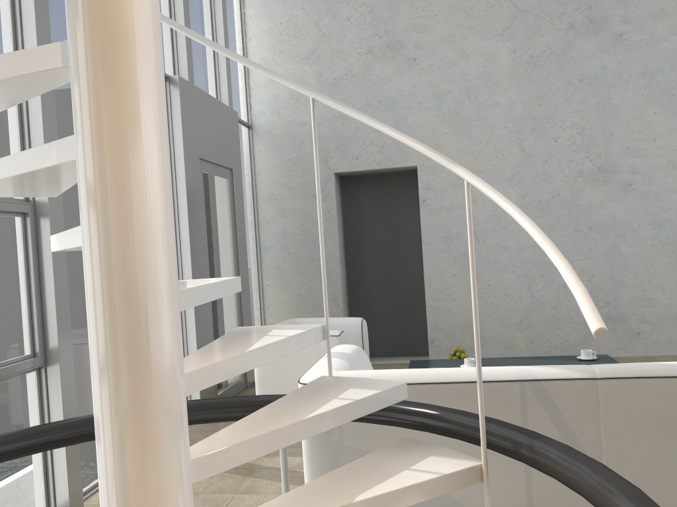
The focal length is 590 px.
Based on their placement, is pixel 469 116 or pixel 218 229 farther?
pixel 469 116

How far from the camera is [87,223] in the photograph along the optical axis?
125 cm

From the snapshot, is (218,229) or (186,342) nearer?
(186,342)

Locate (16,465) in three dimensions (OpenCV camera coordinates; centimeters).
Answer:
(-152, 100, 276)

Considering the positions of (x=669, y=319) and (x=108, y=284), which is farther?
(x=669, y=319)

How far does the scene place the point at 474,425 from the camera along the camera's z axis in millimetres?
1919

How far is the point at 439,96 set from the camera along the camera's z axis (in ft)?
20.2

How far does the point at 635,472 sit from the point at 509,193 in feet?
13.1

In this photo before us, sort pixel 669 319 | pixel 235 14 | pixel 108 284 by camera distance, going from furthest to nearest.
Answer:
pixel 235 14
pixel 669 319
pixel 108 284

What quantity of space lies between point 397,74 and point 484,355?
10.2ft

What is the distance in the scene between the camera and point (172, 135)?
455 centimetres

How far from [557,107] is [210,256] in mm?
3770

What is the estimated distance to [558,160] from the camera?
235 inches

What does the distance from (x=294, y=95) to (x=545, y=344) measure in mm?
3761

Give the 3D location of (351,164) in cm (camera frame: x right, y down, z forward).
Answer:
(14, -97, 635)

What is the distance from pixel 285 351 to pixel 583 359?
113 inches

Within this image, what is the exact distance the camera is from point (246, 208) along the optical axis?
630cm

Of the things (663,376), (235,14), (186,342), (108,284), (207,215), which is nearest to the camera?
(108,284)

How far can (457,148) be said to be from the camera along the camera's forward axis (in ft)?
20.2

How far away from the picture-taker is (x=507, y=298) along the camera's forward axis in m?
6.10

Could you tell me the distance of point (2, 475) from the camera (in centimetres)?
268

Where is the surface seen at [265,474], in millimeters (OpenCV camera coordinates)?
(-424, 1283, 3401)

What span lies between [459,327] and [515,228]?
118cm
